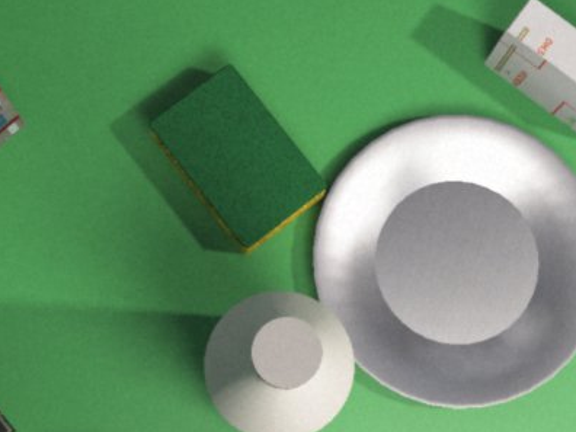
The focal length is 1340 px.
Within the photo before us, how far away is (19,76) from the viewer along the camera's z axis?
35.02 inches

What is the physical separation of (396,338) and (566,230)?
13.3 centimetres

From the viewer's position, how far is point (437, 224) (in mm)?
879

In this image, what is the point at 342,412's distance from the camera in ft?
2.83

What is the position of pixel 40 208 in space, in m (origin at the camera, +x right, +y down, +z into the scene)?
(-0.160, -0.005, 0.876)

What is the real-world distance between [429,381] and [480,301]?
6.4cm

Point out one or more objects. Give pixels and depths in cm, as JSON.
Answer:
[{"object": "box", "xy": [566, 72], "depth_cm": 82.1}, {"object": "sponge", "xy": [237, 159], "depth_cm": 85.0}]

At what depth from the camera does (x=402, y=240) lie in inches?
34.53

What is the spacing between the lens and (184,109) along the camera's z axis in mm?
854

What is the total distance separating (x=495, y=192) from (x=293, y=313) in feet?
0.90

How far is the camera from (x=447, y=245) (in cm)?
87.8

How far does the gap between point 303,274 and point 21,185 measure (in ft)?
0.63

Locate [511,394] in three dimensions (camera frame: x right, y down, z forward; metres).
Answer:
(0.142, 0.114, 0.849)

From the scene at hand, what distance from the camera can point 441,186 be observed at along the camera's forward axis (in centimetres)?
88.4

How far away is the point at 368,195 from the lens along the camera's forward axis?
2.866ft
